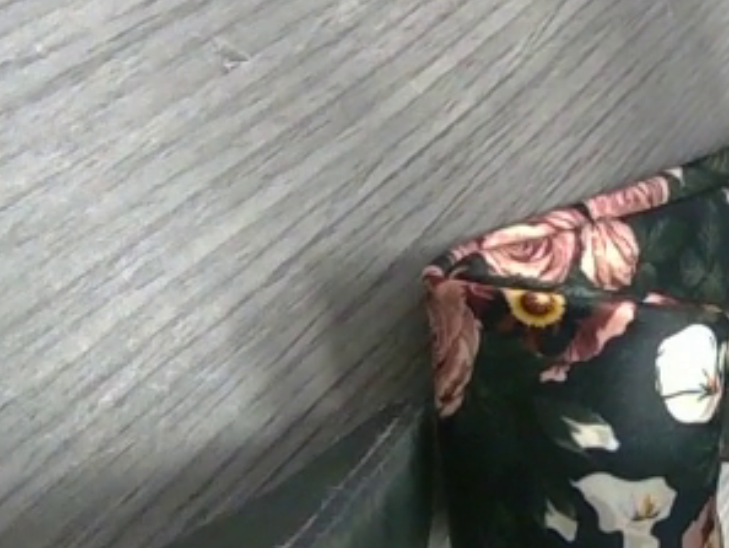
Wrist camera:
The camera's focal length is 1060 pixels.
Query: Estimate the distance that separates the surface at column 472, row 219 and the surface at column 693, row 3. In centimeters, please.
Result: about 8.3 centimeters
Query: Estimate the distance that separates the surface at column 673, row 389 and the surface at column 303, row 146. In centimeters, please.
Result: about 6.0 centimeters
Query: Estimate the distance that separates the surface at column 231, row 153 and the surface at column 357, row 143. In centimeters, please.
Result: about 2.0 centimeters
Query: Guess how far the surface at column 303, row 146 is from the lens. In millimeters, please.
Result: about 148 millimeters
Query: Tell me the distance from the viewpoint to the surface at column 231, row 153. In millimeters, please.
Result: about 142 millimeters
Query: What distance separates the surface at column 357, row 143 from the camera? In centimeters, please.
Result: about 15.5 centimeters
